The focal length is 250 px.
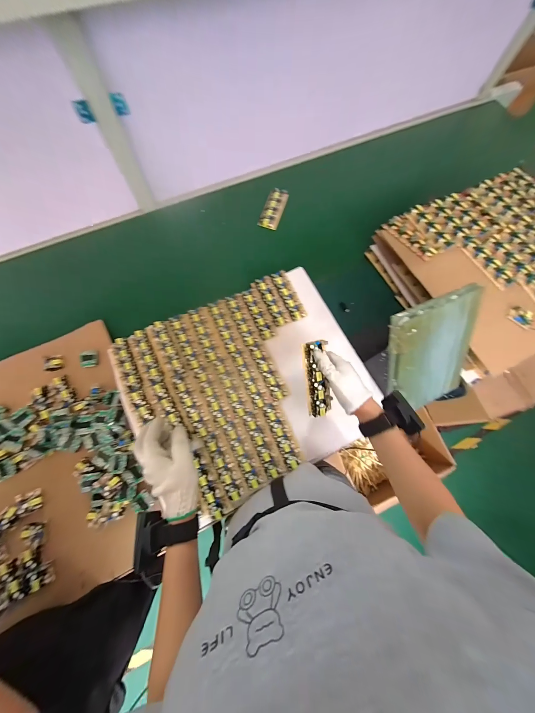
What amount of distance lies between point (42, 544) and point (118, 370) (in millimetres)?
340

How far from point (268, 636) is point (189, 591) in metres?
0.188

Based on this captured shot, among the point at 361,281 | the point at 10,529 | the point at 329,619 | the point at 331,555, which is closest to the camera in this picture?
the point at 329,619

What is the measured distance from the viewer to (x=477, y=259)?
59.8cm

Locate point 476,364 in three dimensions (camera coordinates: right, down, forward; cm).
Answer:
(46.9, 1.8, 55.9)

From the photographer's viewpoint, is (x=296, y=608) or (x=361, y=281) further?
(x=361, y=281)

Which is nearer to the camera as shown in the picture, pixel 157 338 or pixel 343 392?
pixel 343 392

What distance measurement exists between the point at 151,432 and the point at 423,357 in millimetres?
504

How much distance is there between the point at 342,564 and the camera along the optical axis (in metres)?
0.216

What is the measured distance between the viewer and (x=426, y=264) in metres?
0.595

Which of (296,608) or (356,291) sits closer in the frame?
(296,608)

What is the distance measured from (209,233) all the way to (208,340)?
1.222ft

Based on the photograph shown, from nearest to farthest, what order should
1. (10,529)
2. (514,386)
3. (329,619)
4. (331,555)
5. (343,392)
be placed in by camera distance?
(329,619)
(331,555)
(343,392)
(10,529)
(514,386)

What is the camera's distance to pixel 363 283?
2.514ft

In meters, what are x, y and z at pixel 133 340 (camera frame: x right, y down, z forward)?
(-0.301, -0.035, 0.559)

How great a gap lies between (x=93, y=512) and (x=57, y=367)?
0.312 metres

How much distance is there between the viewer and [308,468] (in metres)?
0.475

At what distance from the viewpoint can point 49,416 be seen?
0.516 m

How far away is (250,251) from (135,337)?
45.6 cm

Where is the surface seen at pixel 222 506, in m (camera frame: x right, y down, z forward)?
(-0.087, 0.291, 0.484)

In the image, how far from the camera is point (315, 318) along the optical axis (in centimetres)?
60.6

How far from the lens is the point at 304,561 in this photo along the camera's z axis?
0.234m

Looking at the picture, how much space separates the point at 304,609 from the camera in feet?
0.665
